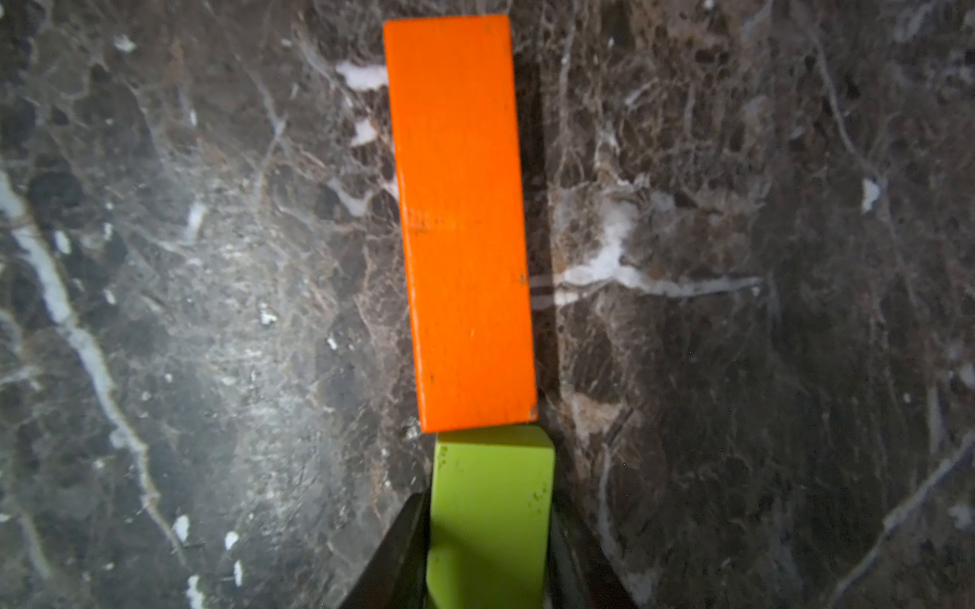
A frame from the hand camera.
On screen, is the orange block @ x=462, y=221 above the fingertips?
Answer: Yes.
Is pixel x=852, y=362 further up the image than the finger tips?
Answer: Yes.
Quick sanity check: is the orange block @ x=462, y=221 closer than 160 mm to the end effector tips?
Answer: Yes.
